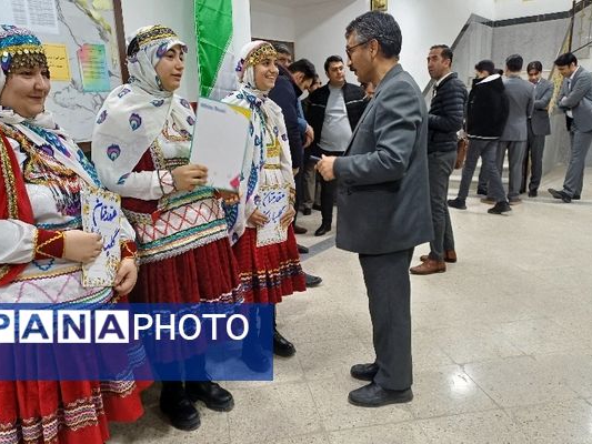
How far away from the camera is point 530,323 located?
2.55 metres

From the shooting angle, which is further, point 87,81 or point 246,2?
point 246,2

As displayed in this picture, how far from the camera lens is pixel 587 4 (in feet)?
24.8

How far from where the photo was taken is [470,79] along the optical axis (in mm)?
8215

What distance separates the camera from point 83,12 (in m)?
2.18

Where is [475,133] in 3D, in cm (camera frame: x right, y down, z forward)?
(192, -94, 489)

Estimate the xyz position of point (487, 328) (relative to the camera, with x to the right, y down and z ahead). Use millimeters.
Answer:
(1048, 582, 2515)

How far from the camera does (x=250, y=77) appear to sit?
208 centimetres

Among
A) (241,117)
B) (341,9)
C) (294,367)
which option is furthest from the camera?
(341,9)

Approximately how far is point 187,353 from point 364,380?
0.84 m

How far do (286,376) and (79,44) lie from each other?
1.86 meters

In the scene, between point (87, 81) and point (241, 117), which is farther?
point (87, 81)

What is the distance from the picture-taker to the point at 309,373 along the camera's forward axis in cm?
215

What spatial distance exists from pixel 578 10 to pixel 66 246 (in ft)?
29.5

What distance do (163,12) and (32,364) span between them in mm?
2254

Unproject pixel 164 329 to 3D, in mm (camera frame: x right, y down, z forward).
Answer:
(-479, 392, 1665)

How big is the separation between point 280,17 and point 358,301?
4.39 m

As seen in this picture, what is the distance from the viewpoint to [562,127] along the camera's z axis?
7.44 m

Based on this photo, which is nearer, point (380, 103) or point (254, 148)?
point (380, 103)

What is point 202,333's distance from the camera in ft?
5.70

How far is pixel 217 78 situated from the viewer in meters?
3.06

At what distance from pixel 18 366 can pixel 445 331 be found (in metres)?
2.03

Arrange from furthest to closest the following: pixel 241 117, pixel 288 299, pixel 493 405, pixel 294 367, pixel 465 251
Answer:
1. pixel 465 251
2. pixel 288 299
3. pixel 294 367
4. pixel 493 405
5. pixel 241 117
